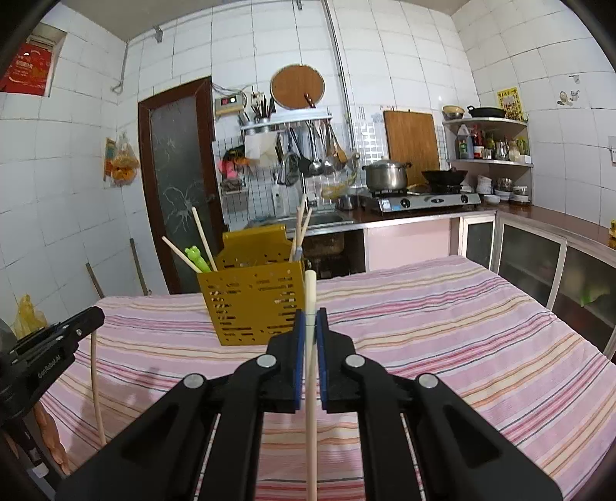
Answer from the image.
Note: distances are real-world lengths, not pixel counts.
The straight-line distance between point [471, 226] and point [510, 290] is 101.0 cm.
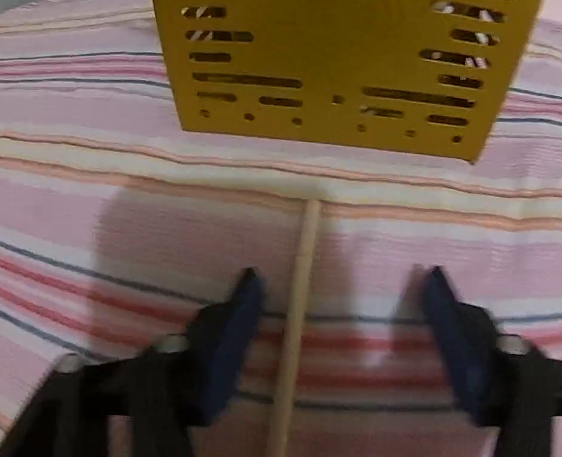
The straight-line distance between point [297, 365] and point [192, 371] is 4.4 cm.
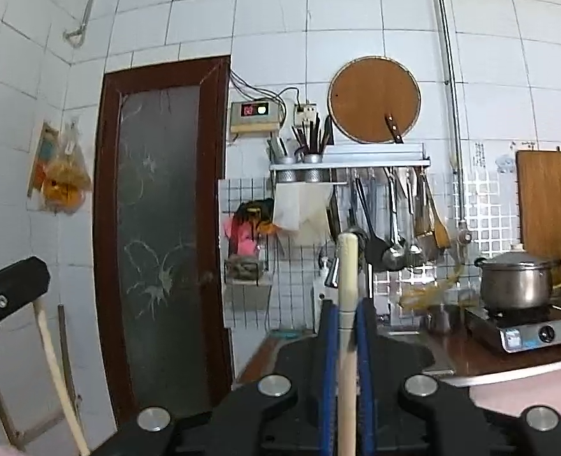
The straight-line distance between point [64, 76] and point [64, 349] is 135.4 cm.
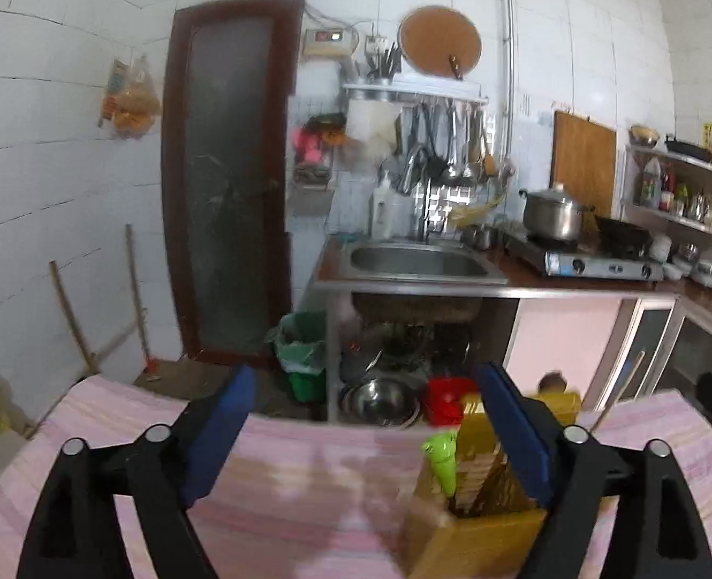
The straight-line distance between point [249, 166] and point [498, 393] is 146.6 cm.
